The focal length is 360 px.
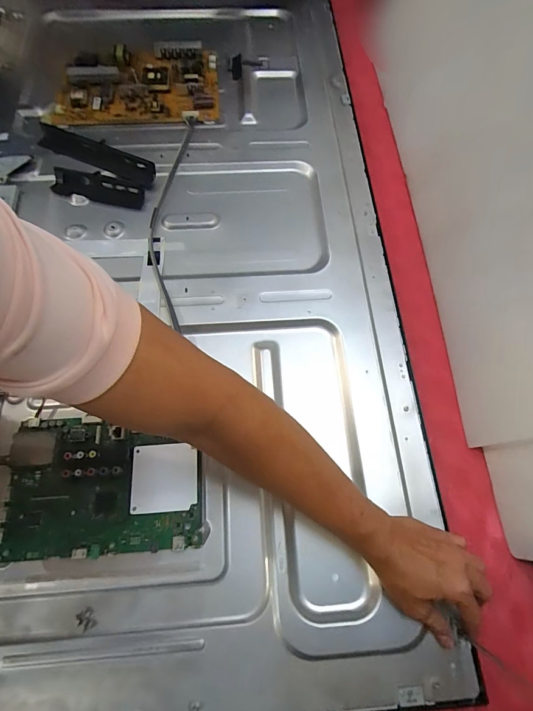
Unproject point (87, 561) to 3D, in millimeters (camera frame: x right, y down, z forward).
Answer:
(-195, 225, 397)

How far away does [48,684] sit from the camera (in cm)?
35.6

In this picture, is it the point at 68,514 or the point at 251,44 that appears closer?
the point at 68,514

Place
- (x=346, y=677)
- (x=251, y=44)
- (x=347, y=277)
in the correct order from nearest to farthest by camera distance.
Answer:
(x=346, y=677)
(x=347, y=277)
(x=251, y=44)

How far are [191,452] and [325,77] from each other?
0.704 meters

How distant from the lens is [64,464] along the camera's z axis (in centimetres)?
41.9

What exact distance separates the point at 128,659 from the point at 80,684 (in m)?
0.047

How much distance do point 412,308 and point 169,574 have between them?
47.8 centimetres

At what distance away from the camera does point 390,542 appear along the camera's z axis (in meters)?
0.363

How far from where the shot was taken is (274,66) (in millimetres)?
680

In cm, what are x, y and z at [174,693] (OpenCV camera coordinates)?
(-9.0, 33.3, 35.8)

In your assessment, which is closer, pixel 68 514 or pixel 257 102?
pixel 68 514

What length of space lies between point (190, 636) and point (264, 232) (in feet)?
1.739

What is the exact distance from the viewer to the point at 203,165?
592 mm

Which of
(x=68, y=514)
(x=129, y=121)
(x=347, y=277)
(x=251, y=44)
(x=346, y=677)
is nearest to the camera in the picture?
(x=346, y=677)

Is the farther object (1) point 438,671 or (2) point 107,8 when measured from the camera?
(2) point 107,8

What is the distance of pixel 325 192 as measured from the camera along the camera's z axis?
574 millimetres

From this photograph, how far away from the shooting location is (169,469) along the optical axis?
42.2cm

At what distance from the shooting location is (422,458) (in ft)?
1.474

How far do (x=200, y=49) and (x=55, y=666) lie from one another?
0.917m

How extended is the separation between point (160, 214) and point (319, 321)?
0.977 feet

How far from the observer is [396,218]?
23.35 inches

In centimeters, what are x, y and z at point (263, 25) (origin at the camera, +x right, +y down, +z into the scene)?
(-0.7, -65.7, 72.3)
